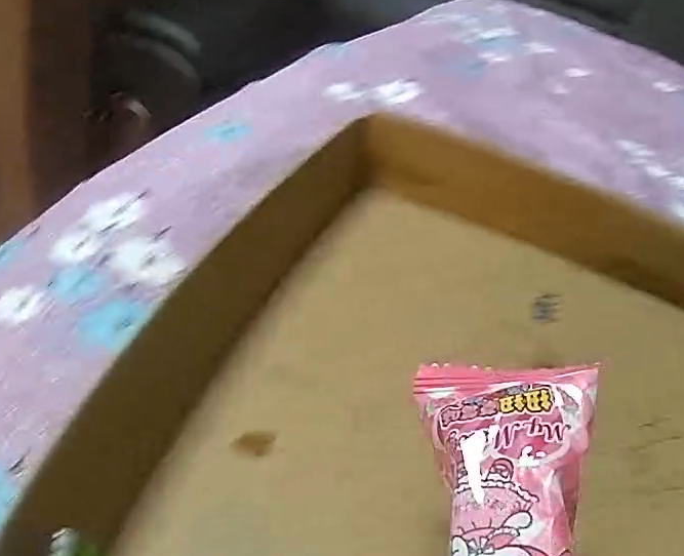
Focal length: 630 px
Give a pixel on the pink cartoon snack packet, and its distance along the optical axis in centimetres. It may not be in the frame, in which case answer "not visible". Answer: (512,529), 9.6cm
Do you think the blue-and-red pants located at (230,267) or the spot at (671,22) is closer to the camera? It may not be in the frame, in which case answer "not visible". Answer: not visible
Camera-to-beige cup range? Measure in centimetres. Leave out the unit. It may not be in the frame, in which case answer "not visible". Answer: not visible
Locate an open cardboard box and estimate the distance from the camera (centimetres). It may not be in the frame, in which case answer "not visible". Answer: (353,324), 22.2cm
